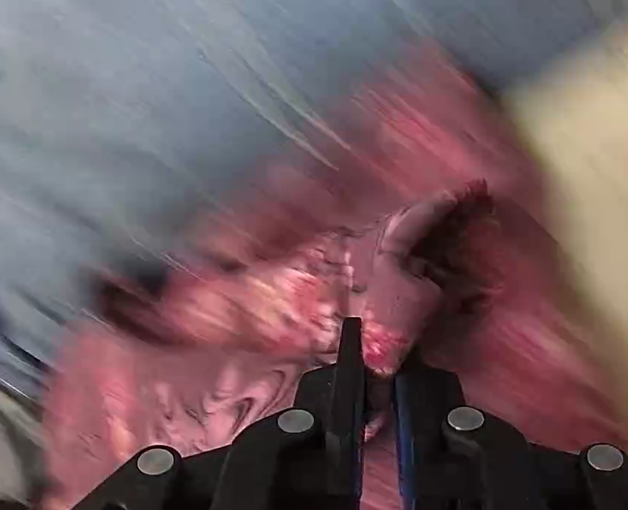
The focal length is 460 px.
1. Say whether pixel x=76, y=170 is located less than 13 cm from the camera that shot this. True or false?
False
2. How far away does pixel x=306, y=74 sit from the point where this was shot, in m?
0.196 m
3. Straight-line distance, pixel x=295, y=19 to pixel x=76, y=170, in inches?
6.8 in
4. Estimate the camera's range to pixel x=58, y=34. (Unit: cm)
19.8 cm
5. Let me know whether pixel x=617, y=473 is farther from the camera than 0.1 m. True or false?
False
